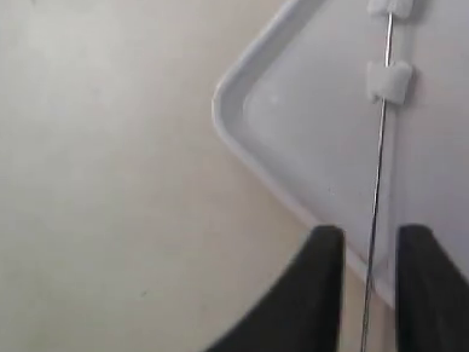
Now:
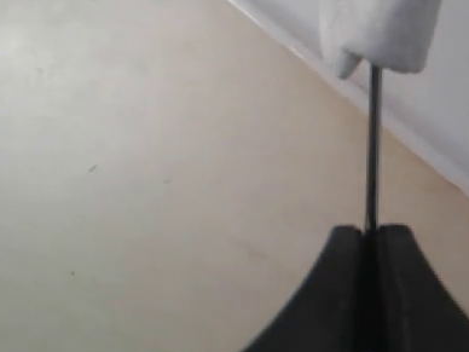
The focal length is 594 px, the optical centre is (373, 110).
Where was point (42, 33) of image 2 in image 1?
[98, 178]
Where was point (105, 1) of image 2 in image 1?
[148, 156]
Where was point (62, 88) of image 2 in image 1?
[116, 228]
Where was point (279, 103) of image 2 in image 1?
[289, 259]
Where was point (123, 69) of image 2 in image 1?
[164, 217]
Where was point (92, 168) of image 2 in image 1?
[143, 298]
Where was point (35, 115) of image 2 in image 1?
[96, 249]
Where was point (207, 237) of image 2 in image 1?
out of view
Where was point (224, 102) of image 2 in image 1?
[245, 253]
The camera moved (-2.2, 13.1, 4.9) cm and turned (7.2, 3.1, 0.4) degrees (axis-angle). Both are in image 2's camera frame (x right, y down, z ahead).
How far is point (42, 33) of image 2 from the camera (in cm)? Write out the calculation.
Same point in image 1: (98, 178)
Lens distortion: small
With the camera's turn undone = (98, 178) rotated by (-7.2, -3.1, -0.4) degrees = (52, 260)
Disparity in y = 260 − 33 = 227 px
Pixels from centre = 260 − 110 = 150 px
Depth = (focal length × move down − pixels from centre × move ahead) / disparity = (594 × 13.1 − 150 × 4.9) / 227 = (7781.4 − 735) / 227 = 7046.4 / 227 = 31.0 cm
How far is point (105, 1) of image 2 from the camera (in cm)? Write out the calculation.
Same point in image 1: (148, 156)
Lens distortion: small
With the camera's turn undone = (148, 156) rotated by (-7.2, -3.1, -0.4) degrees = (106, 236)
Disparity in y = 236 − 1 = 235 px
Pixels from centre = 236 − 110 = 126 px
Depth = (focal length × move down − pixels from centre × move ahead) / disparity = (594 × 13.1 − 126 × 4.9) / 235 = (7781.4 − 617.4) / 235 = 7164 / 235 = 30.5 cm
